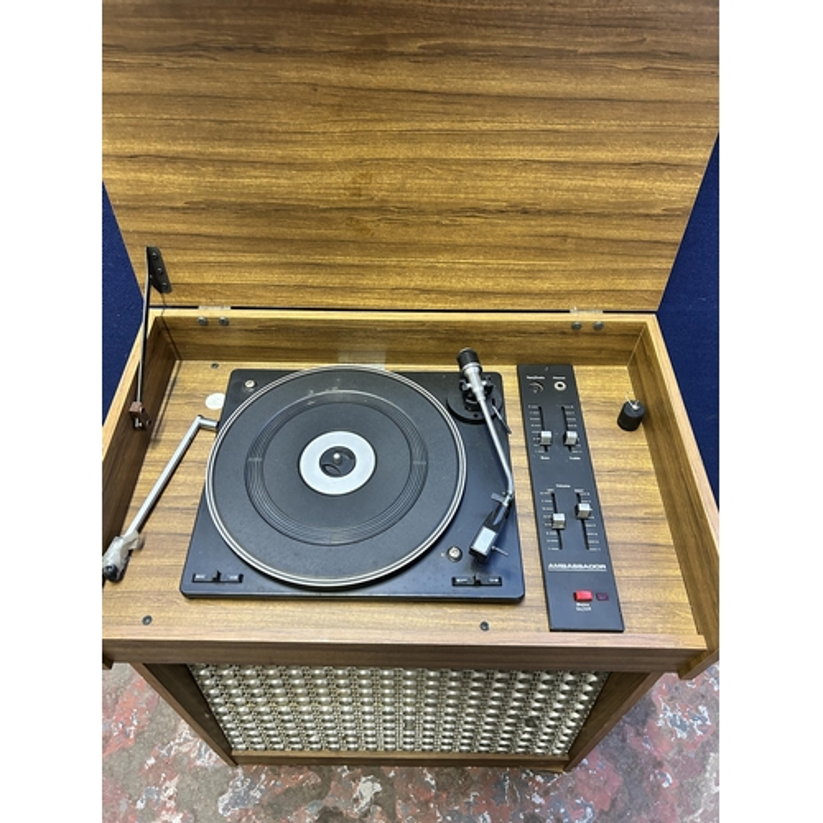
Guess the length of the perforated grille cloth at [400, 708].
A. 48.3 cm B. 75.5 cm C. 118.2 cm
Answer: A
length the black plastic control at [567, 506] please
A. 60.9 cm B. 29.6 cm
Answer: B
Find the true width of the turntable platter at [334, 474].
A. 57.0 cm B. 20.7 cm C. 40.7 cm D. 29.0 cm
Answer: D
